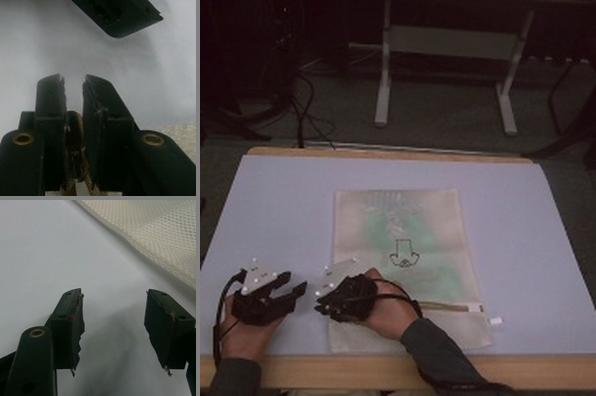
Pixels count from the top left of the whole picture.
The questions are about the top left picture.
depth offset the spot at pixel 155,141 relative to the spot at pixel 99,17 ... -53 mm
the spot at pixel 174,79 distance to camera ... 160 mm
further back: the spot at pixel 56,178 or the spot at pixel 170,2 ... the spot at pixel 170,2
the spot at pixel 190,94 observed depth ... 159 mm
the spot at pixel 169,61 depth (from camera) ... 164 mm
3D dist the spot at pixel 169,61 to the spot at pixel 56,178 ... 112 mm
